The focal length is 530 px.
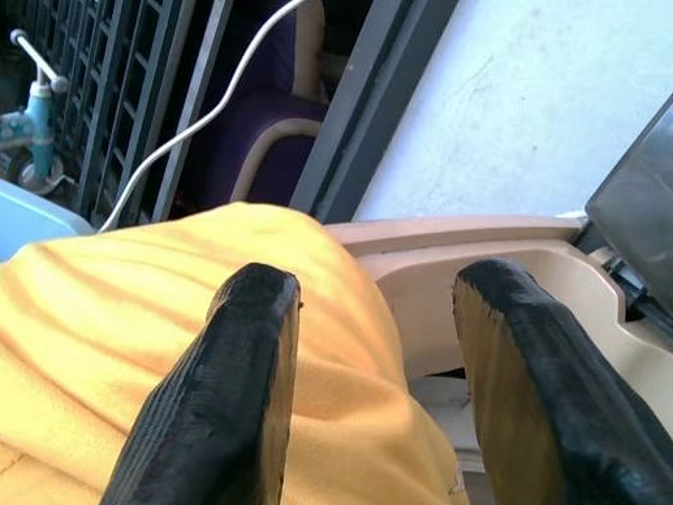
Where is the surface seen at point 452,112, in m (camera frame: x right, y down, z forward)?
(0.148, -0.179, 0.668)

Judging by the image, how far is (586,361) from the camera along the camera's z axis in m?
0.07

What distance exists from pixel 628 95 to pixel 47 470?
1.861 feet

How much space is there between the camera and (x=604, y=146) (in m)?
0.53

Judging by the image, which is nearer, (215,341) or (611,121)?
(215,341)

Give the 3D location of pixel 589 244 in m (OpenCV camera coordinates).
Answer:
(0.187, -0.006, 0.387)

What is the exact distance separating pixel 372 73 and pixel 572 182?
11.28 inches

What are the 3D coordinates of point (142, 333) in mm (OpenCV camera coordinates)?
(-55, 23, 149)

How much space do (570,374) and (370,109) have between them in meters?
0.67

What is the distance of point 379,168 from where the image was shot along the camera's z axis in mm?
752

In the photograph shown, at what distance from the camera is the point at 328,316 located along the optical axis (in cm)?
16.1

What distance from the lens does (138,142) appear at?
131.8 cm

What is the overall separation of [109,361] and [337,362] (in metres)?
0.06

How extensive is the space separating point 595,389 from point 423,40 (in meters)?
0.67

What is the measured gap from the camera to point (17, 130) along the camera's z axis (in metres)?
1.42

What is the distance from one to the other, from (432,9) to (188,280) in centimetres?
58.2

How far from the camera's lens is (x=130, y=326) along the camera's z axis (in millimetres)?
153

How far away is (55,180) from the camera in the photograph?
1.54 m

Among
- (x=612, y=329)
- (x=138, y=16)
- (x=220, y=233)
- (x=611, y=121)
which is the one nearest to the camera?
(x=220, y=233)

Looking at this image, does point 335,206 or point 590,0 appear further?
point 335,206

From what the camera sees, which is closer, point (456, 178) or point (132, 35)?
point (456, 178)

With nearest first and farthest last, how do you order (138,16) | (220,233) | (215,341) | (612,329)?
1. (215,341)
2. (220,233)
3. (612,329)
4. (138,16)

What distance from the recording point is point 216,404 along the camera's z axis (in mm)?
61
